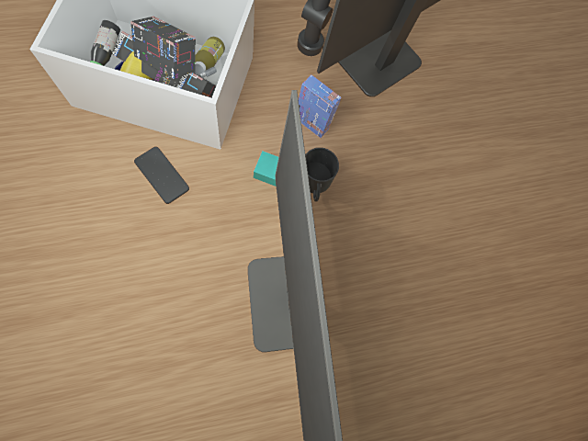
From this vantage point, how far off is the bottle at x=209, y=54?
[A] 219.1 cm [B] 963.3 cm [C] 104.5 cm [D] 459.4 cm
=> [C] 104.5 cm
I'm wondering how far the phone at x=162, y=175 is from the bottle at x=209, y=54.
[A] 10.6 cm [B] 18.6 cm [C] 32.7 cm [D] 6.1 cm
=> [C] 32.7 cm
Give me the direct distance from the monitor at x=366, y=28 to the point at x=118, y=63.
[A] 66.3 cm [B] 138.2 cm
=> [A] 66.3 cm
what is distance of the phone at x=162, y=175 to the camera
[A] 104.1 cm [B] 210.8 cm
=> [A] 104.1 cm
